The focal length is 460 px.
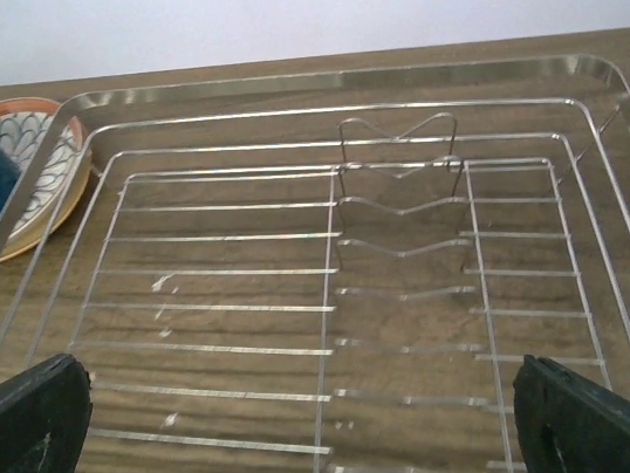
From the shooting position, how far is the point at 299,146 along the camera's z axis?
44.5 cm

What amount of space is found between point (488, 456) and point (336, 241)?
185 millimetres

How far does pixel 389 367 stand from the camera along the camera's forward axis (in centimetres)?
32.5

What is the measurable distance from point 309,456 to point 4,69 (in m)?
0.589

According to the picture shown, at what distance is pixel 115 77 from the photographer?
0.551 metres

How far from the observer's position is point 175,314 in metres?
0.367

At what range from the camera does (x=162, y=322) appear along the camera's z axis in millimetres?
365

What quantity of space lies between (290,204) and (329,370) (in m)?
0.151

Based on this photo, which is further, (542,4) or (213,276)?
(542,4)

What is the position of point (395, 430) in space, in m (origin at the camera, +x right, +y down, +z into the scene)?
(0.052, 0.126, 0.304)

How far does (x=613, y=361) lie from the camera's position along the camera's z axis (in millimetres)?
309

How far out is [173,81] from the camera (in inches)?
20.87

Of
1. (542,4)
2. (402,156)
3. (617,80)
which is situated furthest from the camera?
(542,4)

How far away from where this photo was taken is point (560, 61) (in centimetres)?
30.7

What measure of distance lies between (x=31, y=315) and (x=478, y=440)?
36.4 cm

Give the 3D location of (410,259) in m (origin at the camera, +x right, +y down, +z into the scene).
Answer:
(0.075, 0.018, 0.368)

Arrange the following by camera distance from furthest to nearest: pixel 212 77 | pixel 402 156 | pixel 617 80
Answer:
pixel 212 77, pixel 402 156, pixel 617 80

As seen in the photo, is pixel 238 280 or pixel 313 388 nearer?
pixel 313 388

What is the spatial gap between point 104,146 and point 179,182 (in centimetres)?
11.5

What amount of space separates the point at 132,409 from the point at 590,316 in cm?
33.2

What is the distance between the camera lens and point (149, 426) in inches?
12.73

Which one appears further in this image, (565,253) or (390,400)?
(565,253)

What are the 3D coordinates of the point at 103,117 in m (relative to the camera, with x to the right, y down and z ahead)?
(-0.244, -0.137, 0.510)
